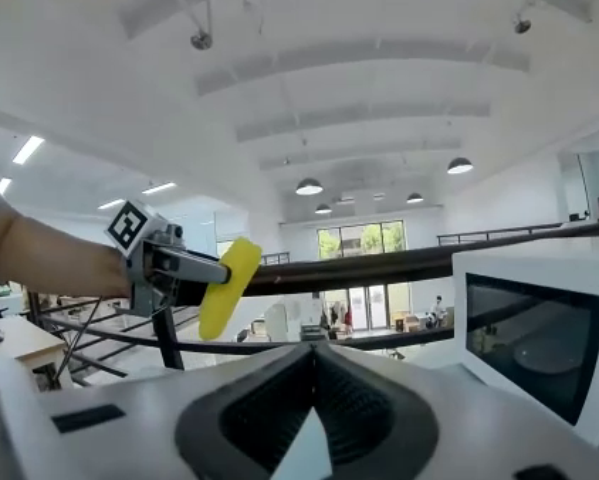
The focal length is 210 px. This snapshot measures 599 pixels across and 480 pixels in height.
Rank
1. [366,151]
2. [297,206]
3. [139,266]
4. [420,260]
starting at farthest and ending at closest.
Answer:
[297,206] > [366,151] > [420,260] > [139,266]

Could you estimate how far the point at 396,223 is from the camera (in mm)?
6207

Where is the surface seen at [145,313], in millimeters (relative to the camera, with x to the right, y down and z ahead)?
(-213, 100, 258)

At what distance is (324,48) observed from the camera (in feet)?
7.823

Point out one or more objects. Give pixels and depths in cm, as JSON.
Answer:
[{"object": "cob", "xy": [227, 288], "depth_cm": 28.4}]

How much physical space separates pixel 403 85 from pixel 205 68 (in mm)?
3255

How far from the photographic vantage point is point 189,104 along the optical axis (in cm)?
310.9

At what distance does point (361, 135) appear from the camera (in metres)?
4.506

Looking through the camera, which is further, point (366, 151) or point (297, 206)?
point (297, 206)

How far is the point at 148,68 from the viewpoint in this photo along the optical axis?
7.106 ft

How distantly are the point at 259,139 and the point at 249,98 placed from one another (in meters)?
1.158

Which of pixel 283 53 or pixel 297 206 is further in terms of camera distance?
pixel 297 206

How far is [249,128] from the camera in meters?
4.197

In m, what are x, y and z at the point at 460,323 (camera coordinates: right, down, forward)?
(0.325, 0.173, 0.354)

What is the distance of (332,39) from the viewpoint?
2.212 m

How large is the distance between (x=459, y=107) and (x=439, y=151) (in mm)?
1499

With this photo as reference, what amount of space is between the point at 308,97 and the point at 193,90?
1944mm

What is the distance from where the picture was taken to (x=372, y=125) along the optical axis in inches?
161.98
